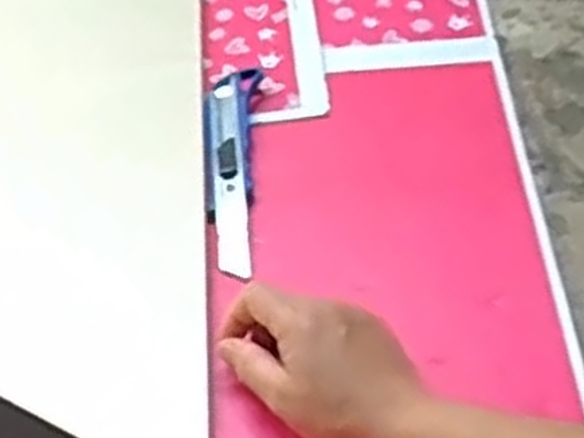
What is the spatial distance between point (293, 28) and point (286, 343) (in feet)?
1.264

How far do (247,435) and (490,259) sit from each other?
22.6 cm

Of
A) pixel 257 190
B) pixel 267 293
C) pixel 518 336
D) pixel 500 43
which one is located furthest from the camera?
pixel 500 43

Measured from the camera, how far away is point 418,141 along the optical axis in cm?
78.3

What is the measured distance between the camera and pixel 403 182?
0.784m

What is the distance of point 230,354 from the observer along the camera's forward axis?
61.1 cm

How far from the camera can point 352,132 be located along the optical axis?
31.13 inches

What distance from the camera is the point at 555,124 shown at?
805mm

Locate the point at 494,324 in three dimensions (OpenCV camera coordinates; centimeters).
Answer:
(12.8, 6.7, 66.1)

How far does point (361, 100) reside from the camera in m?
0.796

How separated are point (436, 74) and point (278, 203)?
181mm

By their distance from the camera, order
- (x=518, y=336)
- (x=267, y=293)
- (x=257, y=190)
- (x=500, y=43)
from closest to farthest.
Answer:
(x=267, y=293) → (x=518, y=336) → (x=257, y=190) → (x=500, y=43)

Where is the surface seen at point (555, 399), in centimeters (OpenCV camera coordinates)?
(15.7, 10.8, 63.0)

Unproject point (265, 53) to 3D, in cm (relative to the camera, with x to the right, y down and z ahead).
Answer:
(-2.3, -14.0, 85.9)

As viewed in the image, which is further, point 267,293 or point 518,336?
point 518,336

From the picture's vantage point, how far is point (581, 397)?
0.627 m

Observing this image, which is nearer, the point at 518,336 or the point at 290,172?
the point at 518,336

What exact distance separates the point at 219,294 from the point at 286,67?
9.79 inches

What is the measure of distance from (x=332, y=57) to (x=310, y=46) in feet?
0.070

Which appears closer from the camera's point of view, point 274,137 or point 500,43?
point 274,137

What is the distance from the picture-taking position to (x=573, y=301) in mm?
665

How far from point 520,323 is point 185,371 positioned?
8.35 inches

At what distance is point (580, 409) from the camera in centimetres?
62.7
